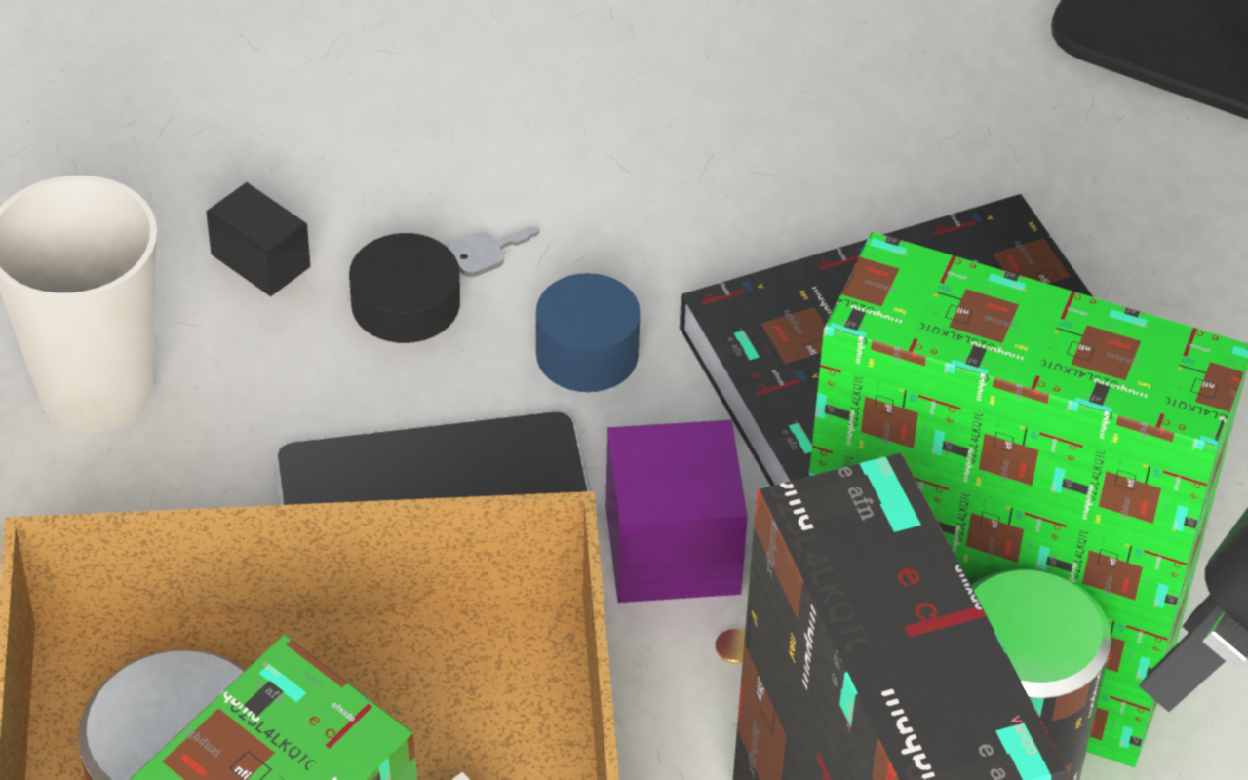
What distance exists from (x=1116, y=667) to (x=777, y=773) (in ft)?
0.54

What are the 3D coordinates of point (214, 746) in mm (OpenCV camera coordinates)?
(-167, 145, 1267)

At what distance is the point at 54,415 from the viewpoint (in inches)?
59.15

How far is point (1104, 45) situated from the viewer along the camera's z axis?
1.69 m

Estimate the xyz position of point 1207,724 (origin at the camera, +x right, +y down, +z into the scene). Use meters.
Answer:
(0.263, 0.151, 1.404)

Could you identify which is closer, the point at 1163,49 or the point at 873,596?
the point at 873,596

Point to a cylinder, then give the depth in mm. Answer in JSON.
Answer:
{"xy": [405, 288], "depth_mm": 1539}

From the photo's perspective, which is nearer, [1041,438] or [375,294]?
[1041,438]

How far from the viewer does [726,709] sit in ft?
4.61

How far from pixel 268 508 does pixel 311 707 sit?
13.0 centimetres

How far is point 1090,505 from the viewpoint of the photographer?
127.3cm

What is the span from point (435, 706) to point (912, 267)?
11.94 inches

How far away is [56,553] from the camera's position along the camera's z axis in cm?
138.6

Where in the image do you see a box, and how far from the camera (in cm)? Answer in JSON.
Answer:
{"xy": [1039, 438], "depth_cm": 125.5}

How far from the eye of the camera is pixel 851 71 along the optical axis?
1.68 meters

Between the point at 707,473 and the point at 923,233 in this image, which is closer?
the point at 707,473

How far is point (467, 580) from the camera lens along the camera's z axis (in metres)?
1.42

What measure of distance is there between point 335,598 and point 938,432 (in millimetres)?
310

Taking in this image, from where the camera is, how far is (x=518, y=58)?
1.68 m
